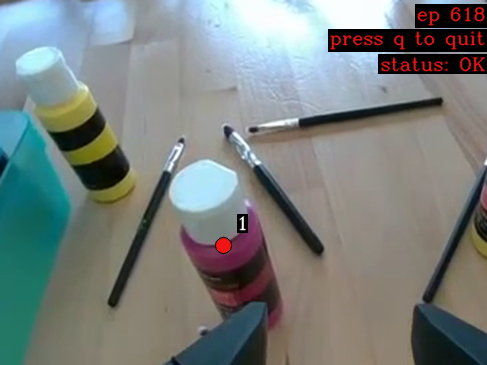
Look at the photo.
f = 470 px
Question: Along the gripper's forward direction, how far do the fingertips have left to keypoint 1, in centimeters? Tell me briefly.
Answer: Something like 8.0 centimetres.

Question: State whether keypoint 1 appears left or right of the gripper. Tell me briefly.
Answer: Easy: left.

